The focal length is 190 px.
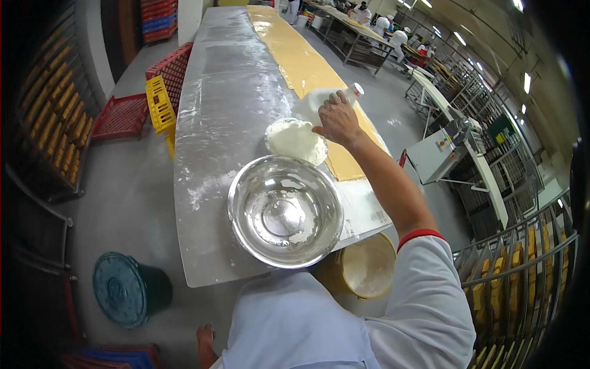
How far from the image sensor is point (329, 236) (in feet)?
1.861

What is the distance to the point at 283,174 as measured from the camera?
0.691 metres

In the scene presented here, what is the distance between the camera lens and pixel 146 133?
1666mm

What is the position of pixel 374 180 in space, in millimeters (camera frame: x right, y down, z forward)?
(167, -13, 385)

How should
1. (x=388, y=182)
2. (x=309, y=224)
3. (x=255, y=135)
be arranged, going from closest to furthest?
(x=388, y=182) < (x=309, y=224) < (x=255, y=135)

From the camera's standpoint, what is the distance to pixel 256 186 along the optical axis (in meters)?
0.637

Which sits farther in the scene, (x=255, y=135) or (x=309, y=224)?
(x=255, y=135)

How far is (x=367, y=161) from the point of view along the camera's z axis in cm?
38.9

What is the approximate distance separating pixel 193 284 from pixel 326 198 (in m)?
0.529

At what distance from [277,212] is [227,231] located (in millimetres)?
184

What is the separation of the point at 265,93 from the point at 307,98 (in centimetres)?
54.1

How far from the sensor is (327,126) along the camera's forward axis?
44.5 centimetres

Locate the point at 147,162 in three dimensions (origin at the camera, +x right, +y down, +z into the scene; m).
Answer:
(-1.592, -0.254, 1.558)

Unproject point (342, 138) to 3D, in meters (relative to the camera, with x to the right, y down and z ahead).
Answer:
(0.109, -0.111, 0.431)

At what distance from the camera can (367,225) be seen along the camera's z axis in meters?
0.722

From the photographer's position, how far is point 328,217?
2.013ft

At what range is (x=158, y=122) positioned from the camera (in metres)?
0.885

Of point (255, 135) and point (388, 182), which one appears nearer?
point (388, 182)

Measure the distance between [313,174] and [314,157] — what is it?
98 millimetres

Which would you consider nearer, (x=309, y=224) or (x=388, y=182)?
(x=388, y=182)

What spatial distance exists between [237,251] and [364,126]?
0.922 metres

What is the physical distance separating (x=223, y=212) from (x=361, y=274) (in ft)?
4.240

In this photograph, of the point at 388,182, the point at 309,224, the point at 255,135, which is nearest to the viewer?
the point at 388,182
